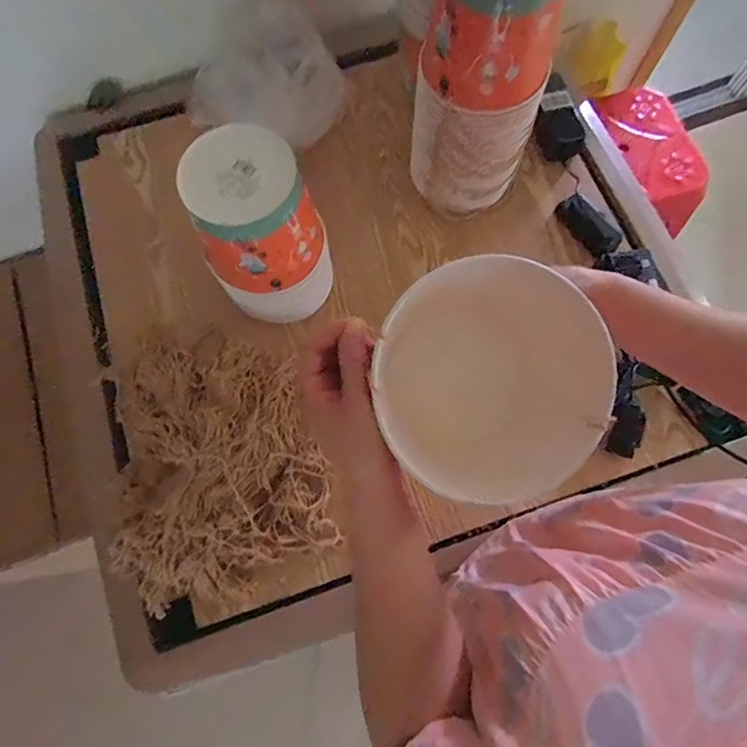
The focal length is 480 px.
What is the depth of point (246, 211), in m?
0.549
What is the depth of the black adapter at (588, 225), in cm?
74.1
